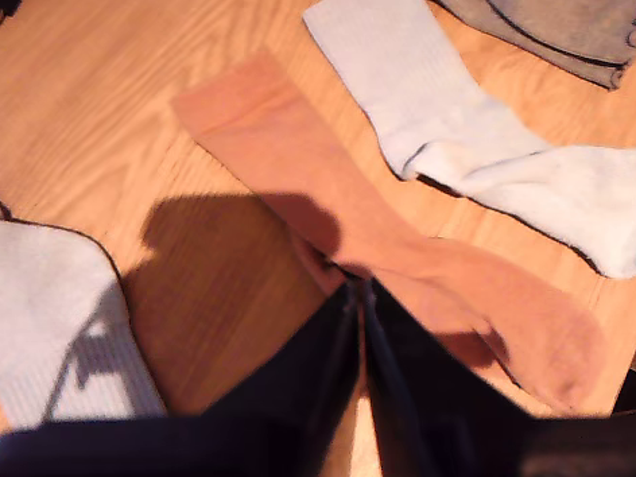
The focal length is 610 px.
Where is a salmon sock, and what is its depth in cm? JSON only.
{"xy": [305, 161], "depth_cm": 31.1}
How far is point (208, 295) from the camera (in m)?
0.313
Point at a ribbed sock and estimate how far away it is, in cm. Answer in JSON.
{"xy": [479, 134], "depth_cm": 34.2}
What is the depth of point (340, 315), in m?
0.111
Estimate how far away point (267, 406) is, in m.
0.081
